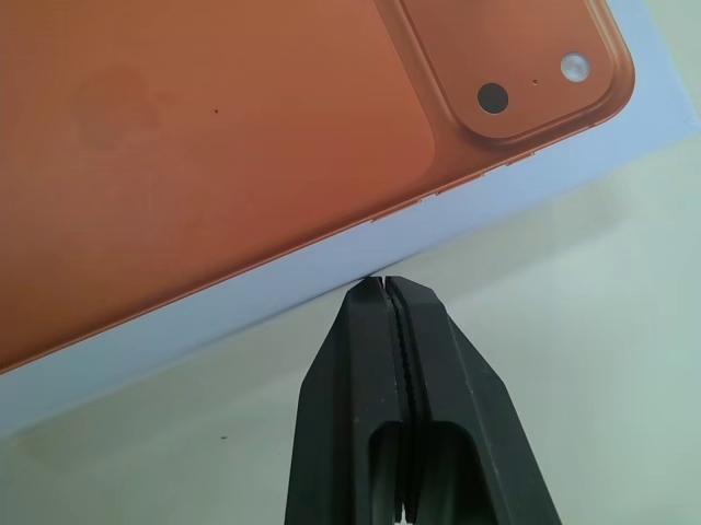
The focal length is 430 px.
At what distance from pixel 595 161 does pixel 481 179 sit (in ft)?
0.101

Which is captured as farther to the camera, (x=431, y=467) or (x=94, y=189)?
(x=94, y=189)

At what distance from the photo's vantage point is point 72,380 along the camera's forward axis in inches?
3.39

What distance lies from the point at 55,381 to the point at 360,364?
6.4 cm

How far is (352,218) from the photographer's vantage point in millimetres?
100

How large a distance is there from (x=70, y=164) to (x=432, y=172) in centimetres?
8.3

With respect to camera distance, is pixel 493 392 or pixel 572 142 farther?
pixel 572 142

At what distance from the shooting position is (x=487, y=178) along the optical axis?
9.0 centimetres

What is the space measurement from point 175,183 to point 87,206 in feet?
0.066

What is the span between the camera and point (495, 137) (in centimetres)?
9.9

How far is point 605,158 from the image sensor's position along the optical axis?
0.099 meters

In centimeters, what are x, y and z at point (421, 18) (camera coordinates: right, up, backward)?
(1.8, 5.8, -10.2)

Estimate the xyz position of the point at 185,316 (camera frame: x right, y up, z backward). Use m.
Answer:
(-0.032, -0.011, -0.086)

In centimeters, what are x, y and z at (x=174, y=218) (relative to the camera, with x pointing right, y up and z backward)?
(-3.8, 1.0, -9.7)

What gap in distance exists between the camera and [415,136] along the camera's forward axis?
0.102 m

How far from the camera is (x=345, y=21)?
0.346 feet

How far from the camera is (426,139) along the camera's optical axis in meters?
0.103

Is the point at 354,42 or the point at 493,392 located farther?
the point at 354,42

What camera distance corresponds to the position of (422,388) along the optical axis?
0.207ft

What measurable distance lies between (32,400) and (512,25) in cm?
13.2

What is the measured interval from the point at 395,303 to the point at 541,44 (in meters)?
0.070
